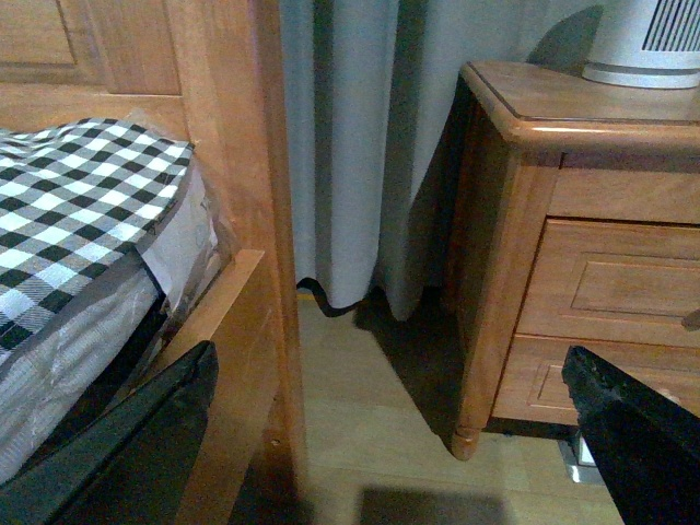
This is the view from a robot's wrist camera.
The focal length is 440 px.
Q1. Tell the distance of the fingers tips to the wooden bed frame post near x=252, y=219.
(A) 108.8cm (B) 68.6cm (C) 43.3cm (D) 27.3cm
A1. D

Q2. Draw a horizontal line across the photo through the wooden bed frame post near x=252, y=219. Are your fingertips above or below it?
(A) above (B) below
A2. B

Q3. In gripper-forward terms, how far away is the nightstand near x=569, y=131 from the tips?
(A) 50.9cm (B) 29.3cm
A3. B

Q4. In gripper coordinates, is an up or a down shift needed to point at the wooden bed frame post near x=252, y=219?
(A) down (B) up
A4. A

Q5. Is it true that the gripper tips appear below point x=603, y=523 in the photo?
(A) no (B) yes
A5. A

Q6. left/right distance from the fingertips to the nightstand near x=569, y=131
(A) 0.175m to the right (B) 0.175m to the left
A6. A

